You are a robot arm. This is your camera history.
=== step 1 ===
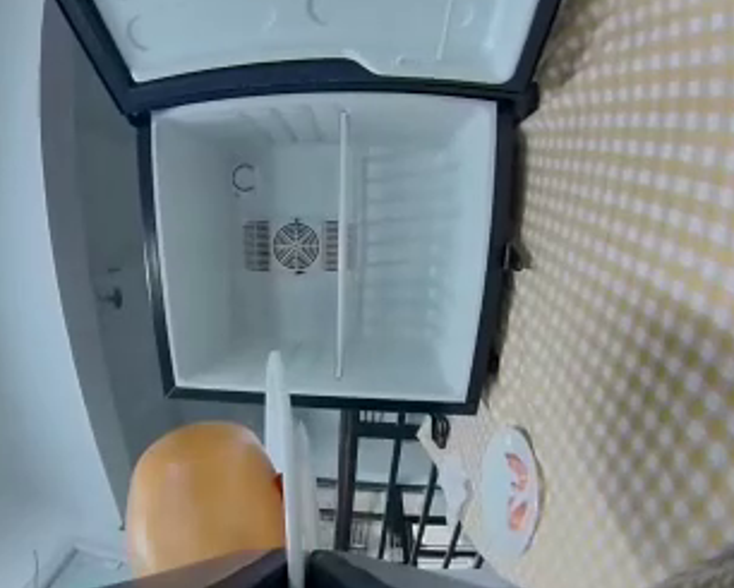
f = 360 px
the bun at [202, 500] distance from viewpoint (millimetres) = 97
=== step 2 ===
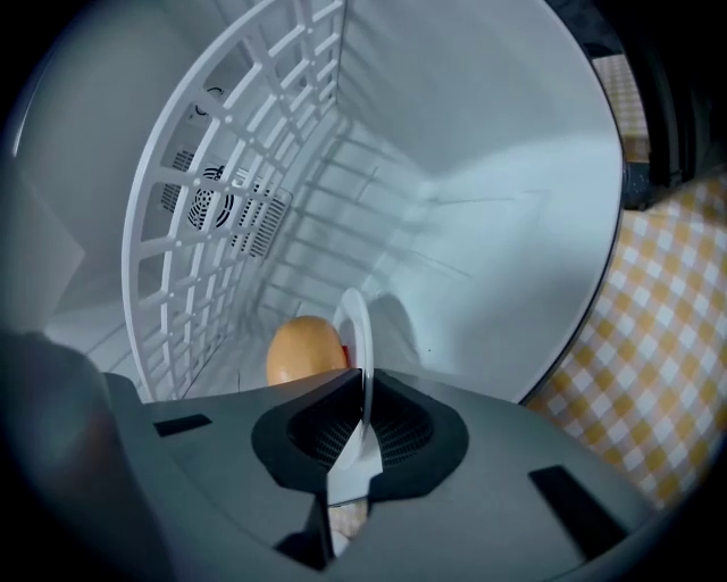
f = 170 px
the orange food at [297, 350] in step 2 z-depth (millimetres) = 114
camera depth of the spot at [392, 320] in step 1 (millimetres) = 683
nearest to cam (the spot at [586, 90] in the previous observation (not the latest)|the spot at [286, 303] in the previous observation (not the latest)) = spot at [586, 90] in the previous observation (not the latest)
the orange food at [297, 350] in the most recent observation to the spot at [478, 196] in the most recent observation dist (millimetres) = 193
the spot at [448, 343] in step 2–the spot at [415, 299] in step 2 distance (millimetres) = 56
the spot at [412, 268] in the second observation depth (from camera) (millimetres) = 174
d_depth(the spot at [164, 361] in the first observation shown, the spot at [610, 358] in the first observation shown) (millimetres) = 187
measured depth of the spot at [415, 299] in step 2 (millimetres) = 149
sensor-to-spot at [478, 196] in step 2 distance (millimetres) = 123
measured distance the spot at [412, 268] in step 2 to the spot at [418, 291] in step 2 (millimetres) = 34
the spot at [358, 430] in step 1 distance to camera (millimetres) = 1414
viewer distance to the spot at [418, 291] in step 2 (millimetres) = 149
